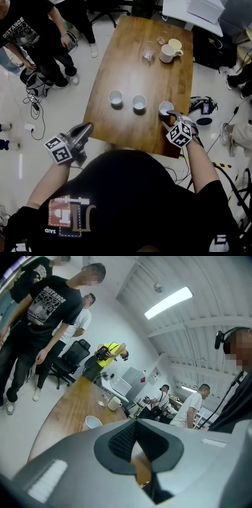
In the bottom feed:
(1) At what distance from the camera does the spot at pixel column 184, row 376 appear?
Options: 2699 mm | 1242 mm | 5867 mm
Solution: 2699 mm
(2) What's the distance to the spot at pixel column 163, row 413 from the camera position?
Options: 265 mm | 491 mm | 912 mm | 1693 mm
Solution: 1693 mm
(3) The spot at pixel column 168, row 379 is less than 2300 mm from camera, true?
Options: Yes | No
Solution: No
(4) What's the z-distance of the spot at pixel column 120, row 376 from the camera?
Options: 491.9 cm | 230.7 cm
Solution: 230.7 cm
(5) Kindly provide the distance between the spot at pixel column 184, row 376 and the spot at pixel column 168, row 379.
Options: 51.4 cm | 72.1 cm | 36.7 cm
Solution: 72.1 cm
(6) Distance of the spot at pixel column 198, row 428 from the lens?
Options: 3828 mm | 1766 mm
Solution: 1766 mm
